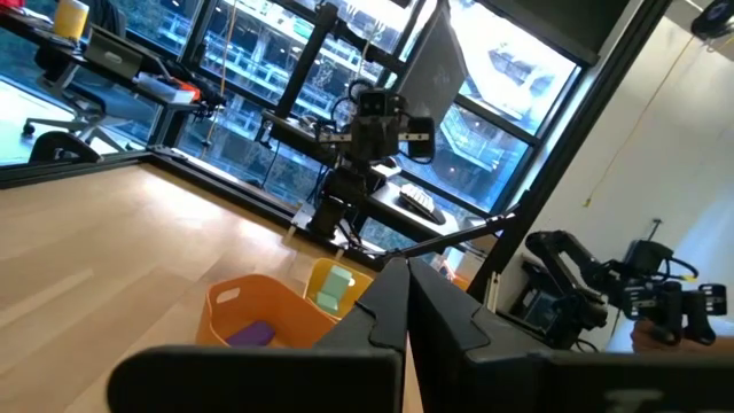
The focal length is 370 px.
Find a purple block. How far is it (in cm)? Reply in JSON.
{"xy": [256, 334], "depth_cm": 41.0}
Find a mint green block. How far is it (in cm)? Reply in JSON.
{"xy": [337, 281], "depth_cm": 50.8}
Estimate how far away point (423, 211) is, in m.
1.307
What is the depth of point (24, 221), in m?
0.398
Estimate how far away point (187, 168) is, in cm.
74.9
